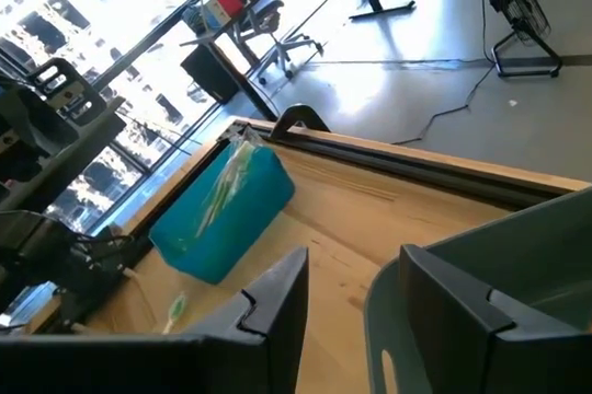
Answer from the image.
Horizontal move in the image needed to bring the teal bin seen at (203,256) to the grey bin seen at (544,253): right.
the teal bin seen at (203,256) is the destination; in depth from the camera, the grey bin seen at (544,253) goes farther
